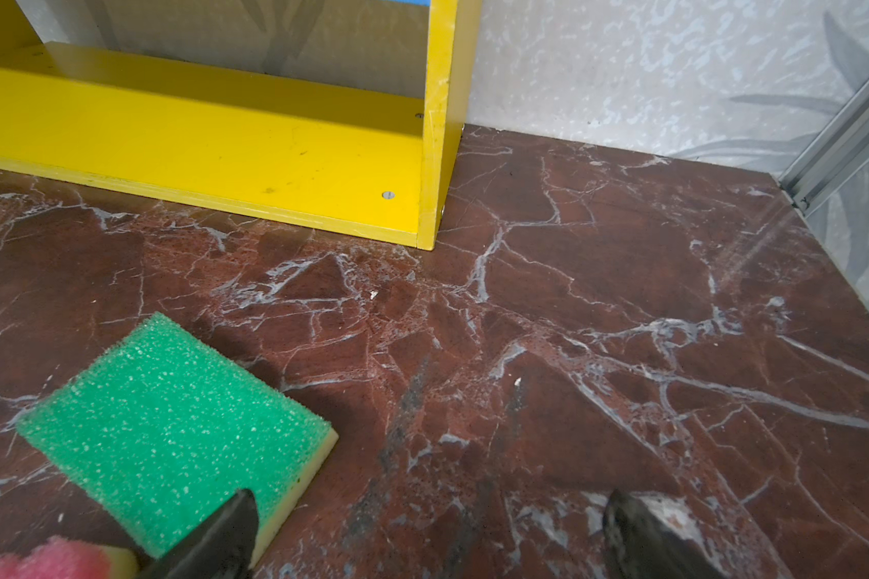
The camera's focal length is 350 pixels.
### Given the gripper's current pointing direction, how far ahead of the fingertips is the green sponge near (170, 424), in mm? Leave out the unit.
50

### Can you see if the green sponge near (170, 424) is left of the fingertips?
yes

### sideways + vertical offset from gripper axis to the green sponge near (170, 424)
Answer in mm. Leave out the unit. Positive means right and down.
[-113, 22]

